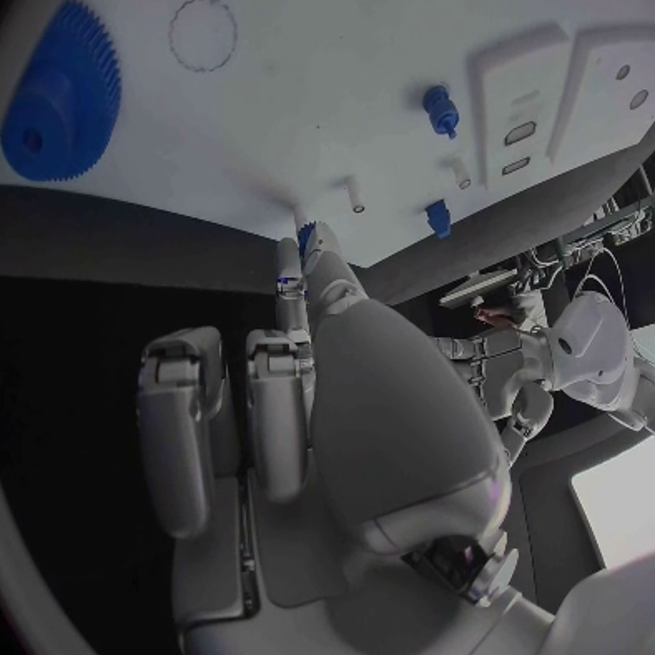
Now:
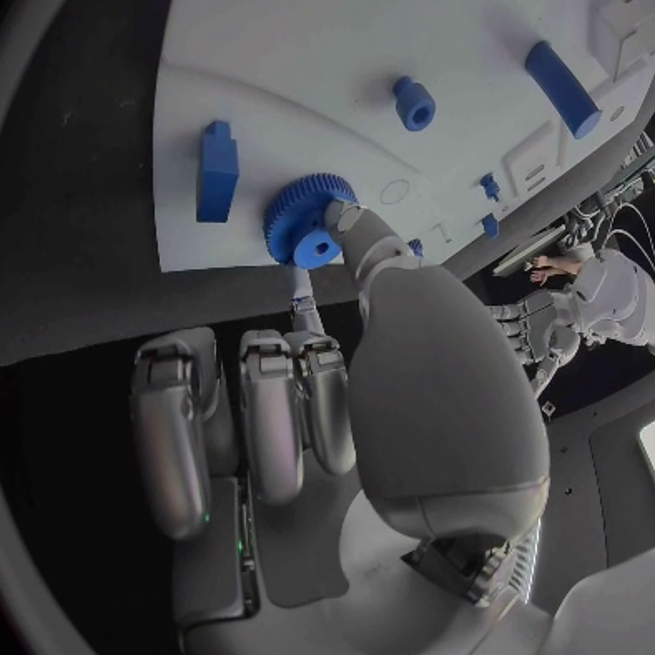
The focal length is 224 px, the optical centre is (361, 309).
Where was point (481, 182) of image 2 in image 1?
[424, 98]
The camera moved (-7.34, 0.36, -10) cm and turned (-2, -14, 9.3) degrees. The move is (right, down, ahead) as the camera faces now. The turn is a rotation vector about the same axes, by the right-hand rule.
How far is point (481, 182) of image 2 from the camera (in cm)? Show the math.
In image 1: (424, 98)
Lens distortion: too large to triangulate
Estimated depth ≈ 17.6 cm
